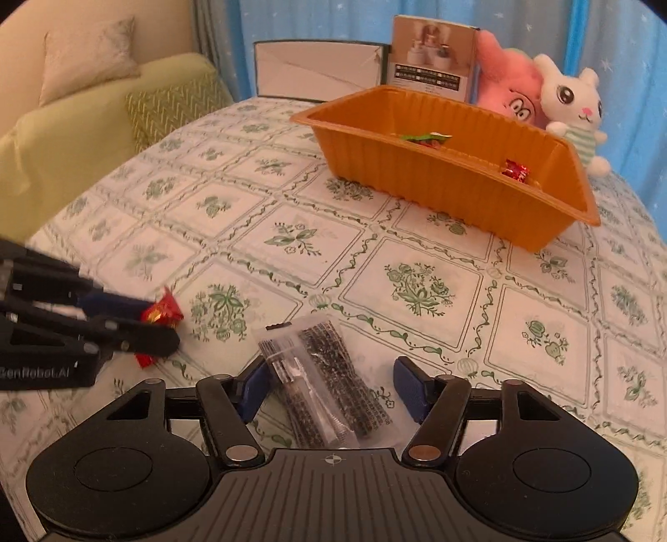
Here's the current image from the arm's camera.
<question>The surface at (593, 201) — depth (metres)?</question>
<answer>0.179 metres</answer>
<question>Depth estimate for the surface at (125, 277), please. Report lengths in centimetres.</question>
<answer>21.8 centimetres</answer>
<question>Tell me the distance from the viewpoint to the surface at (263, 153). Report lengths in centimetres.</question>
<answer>35.5 centimetres</answer>
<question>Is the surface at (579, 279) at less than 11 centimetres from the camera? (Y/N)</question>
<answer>N</answer>
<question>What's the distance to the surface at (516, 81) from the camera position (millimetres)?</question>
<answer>345 millimetres</answer>
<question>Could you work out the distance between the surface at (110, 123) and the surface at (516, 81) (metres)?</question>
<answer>1.294 metres</answer>
